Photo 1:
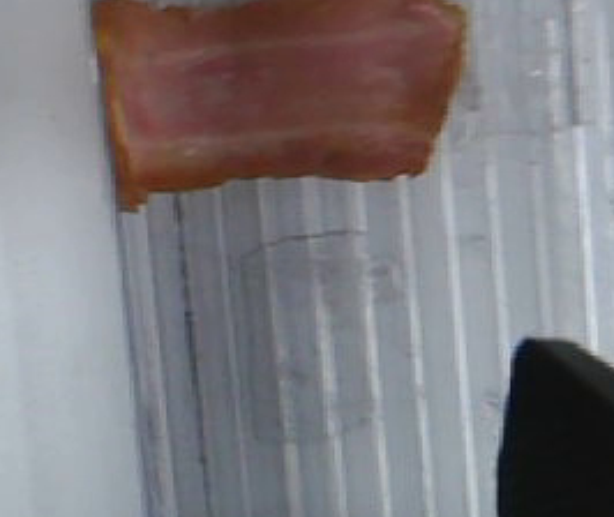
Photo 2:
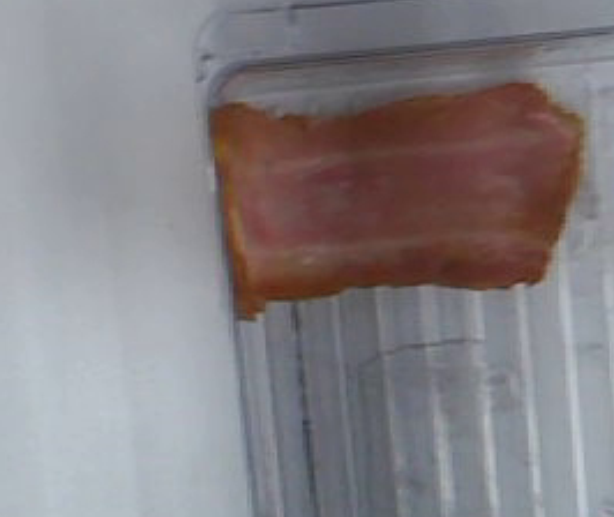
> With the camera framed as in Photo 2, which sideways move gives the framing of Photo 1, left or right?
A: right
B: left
A
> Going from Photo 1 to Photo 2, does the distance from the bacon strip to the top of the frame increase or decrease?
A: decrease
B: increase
B
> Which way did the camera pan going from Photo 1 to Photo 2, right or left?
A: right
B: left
B
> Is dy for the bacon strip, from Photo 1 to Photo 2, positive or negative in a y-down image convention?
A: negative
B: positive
B
